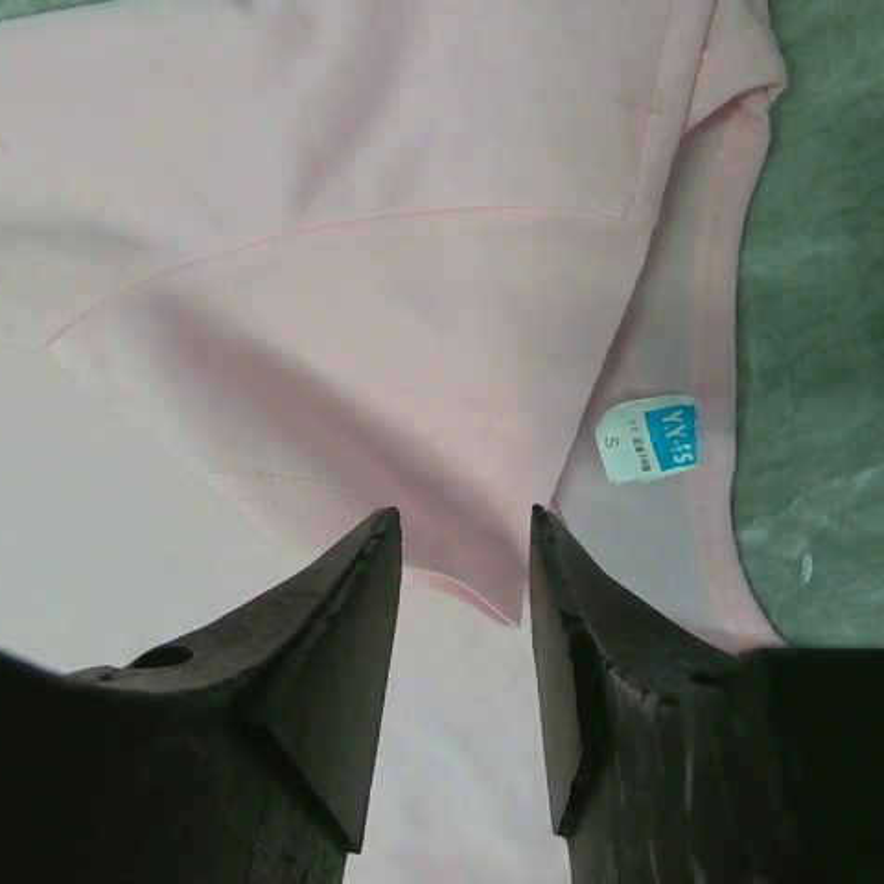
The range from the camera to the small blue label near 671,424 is 21.4 cm.
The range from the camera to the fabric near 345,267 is 21.0 cm.
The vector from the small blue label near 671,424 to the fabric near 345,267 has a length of 10.6 cm.
